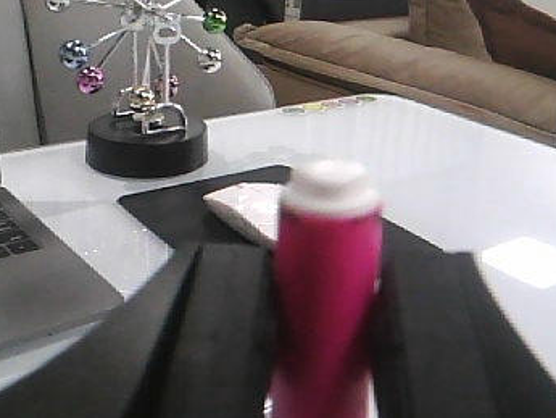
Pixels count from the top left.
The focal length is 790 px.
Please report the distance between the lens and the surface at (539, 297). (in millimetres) around 523 mm
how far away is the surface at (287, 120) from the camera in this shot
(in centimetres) around 85.3 cm
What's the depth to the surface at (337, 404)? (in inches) around 4.5 in
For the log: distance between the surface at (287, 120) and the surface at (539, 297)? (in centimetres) around 39.9 cm
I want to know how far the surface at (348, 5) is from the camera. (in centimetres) around 196.0 cm
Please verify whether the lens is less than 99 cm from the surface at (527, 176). yep
